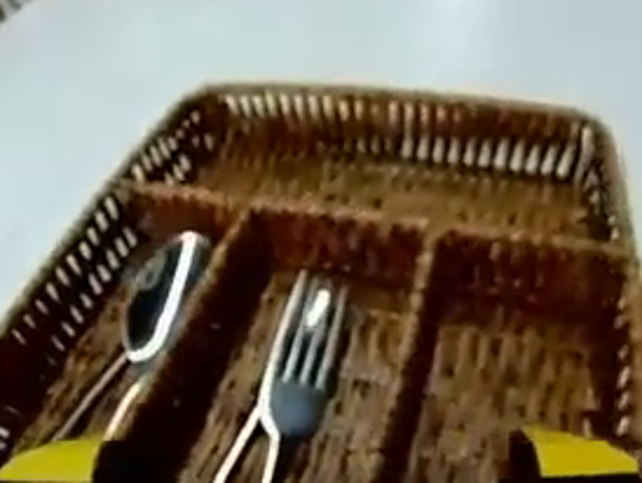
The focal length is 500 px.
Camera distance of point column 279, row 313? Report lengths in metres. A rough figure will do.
The camera is 0.23 metres from point column 279, row 313.
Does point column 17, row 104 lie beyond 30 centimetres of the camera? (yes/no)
yes
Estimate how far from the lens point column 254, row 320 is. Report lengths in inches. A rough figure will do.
About 9 inches.
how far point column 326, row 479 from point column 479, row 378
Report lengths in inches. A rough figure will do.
About 3 inches, straight-line.
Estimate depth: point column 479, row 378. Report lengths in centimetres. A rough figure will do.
19 centimetres or so.
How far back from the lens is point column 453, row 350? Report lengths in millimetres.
Its depth is about 204 millimetres.
